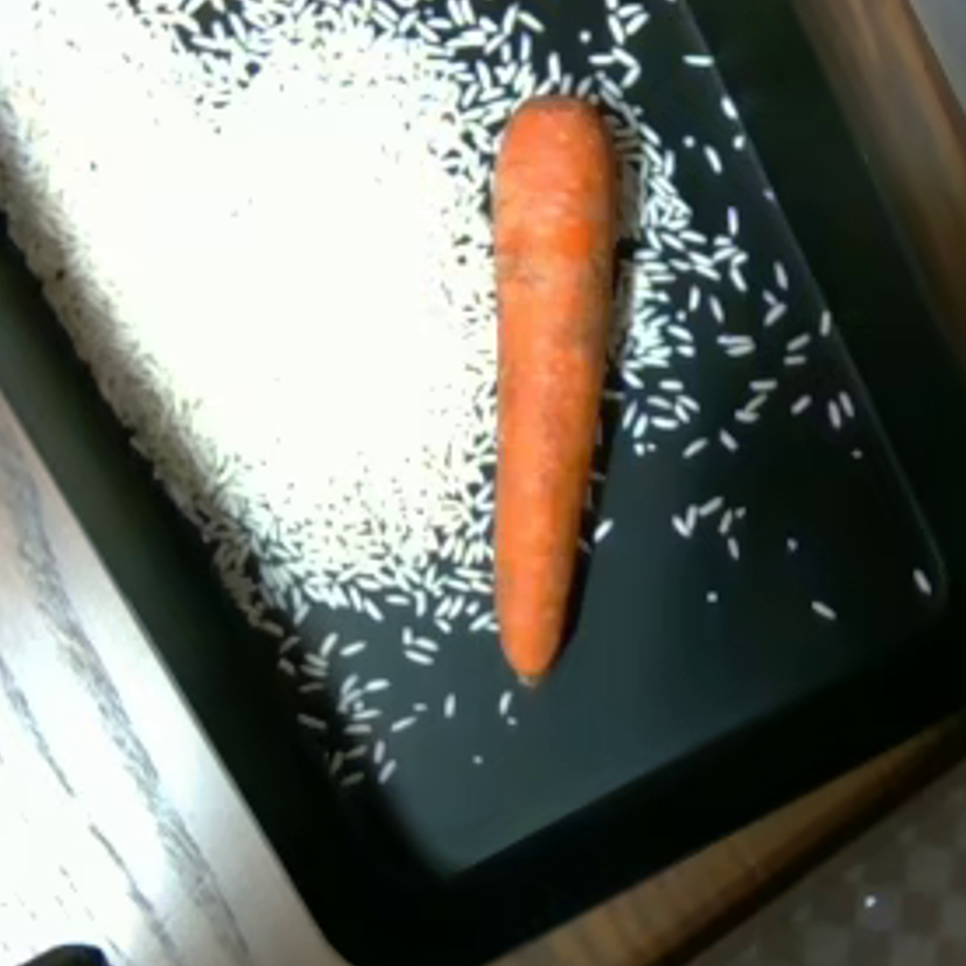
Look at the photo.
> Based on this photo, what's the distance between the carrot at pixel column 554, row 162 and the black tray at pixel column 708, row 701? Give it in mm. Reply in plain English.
The black tray at pixel column 708, row 701 lies at a distance from the carrot at pixel column 554, row 162 of about 135 mm.
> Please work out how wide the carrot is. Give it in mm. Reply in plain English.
The real width of the carrot is roughly 22 mm.
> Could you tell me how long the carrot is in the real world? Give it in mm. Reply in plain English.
The longest measurement of the carrot is around 130 mm.
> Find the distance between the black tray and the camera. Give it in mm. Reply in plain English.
The picture puts the black tray at a depth of 294 mm.
